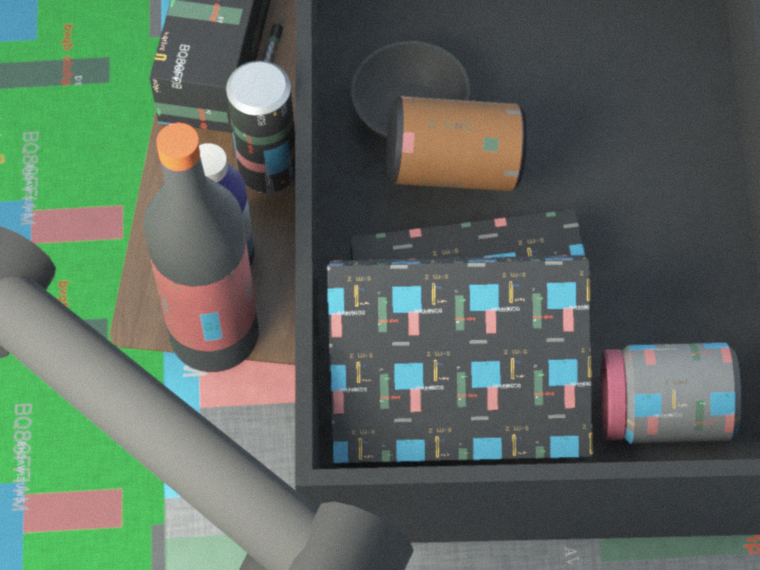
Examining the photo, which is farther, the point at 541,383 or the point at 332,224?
the point at 332,224

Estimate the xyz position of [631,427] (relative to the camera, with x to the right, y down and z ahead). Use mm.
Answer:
(199, 113, 1711)

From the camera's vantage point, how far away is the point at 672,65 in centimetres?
193.9

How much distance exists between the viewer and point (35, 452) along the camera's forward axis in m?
2.551

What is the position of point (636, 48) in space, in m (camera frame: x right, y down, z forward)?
(0.232, -0.213, 1.948)

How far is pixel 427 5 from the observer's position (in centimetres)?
197.6

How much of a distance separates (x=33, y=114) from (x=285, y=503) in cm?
147.3

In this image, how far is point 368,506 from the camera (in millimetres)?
1660

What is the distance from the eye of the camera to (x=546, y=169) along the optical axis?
6.197 feet

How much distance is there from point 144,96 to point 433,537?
1212mm

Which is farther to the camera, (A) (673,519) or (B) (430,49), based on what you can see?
(B) (430,49)

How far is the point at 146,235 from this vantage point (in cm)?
165.1

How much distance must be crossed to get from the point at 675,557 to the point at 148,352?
40.91 inches

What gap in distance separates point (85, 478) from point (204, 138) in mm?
739

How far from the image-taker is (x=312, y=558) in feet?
4.486

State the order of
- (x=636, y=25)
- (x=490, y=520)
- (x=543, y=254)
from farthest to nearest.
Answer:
(x=636, y=25), (x=543, y=254), (x=490, y=520)

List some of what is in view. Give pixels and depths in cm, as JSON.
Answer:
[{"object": "can", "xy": [456, 143], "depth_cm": 179.5}, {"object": "jar", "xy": [671, 393], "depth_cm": 169.9}]

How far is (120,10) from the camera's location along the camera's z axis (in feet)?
9.369
